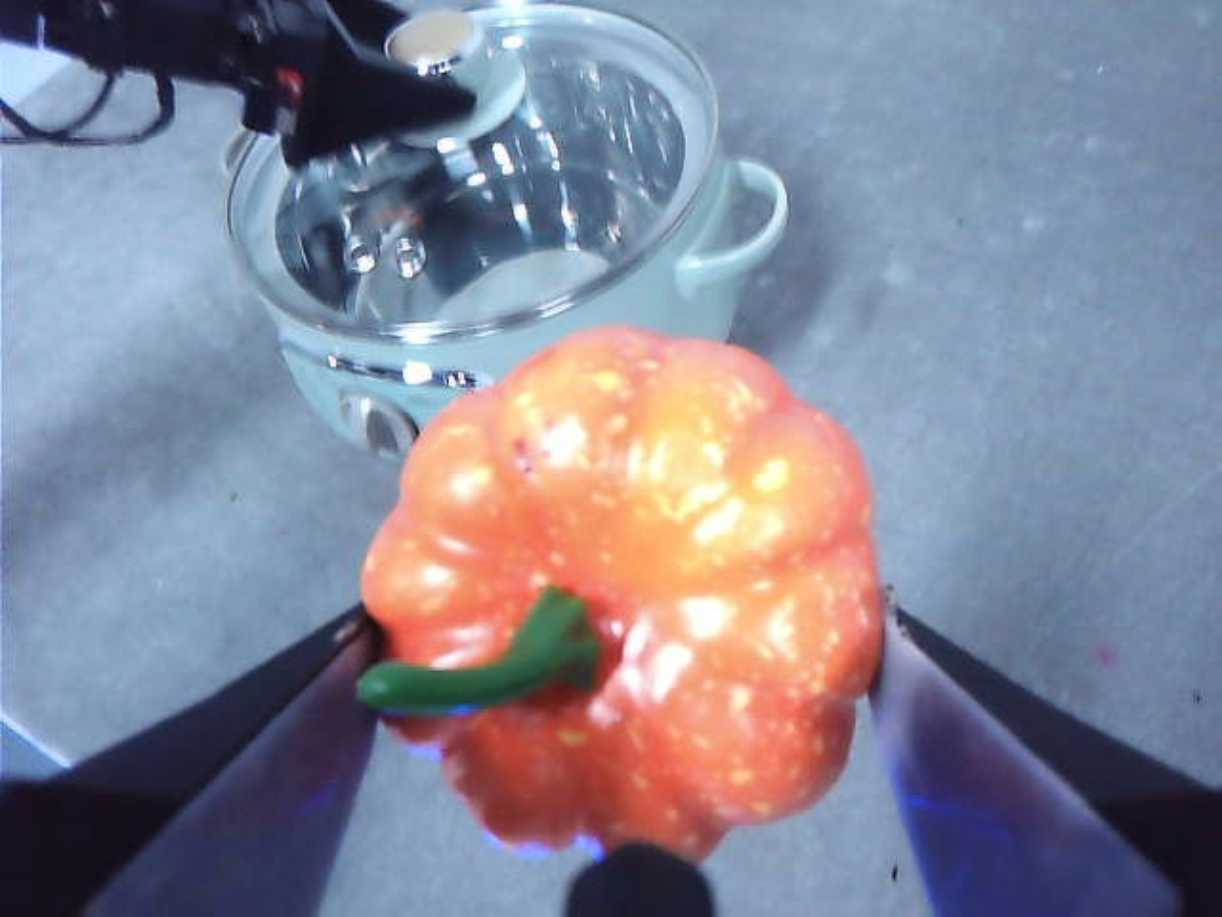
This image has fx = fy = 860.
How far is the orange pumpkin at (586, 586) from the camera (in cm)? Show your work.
Physical size: about 6.7 cm
Endpoints: (364, 568), (882, 612)
Size in the image = sqrt((882 - 364)^2 + (612 - 568)^2) = 520 px
Depth = focal length * physical size / size in the image = 860 * 6.7 / 520 = 11.1 cm
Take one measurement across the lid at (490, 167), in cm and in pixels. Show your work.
Physical size: about 23.1 cm
Endpoints: (302, 317), (658, 34)
Size in the image = sqrt((658 - 302)^2 + (317 - 34)^2) = 455 px
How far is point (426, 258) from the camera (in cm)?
53.7
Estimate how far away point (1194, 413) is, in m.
0.440
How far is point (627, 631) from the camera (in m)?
0.108
